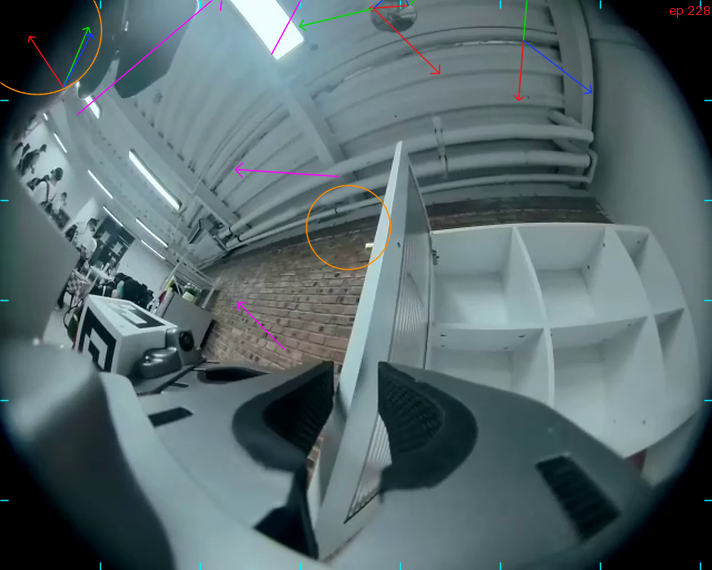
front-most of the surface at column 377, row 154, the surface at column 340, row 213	The surface at column 377, row 154
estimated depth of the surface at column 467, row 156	68.5cm
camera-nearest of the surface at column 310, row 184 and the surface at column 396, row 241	The surface at column 396, row 241
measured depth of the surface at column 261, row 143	115.8cm
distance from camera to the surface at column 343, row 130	101.4cm
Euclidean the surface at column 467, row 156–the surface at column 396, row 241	100.8cm
